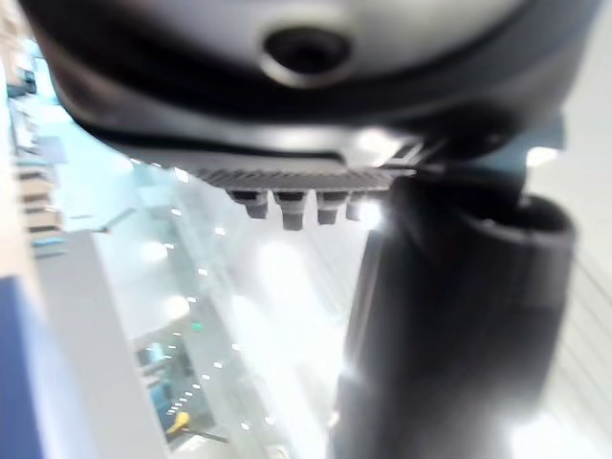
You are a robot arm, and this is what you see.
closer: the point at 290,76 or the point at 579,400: the point at 290,76
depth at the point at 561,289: 0.054 m
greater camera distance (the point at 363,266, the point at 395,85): the point at 363,266
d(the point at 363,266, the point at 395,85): 0.040 m
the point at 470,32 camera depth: 0.041 m
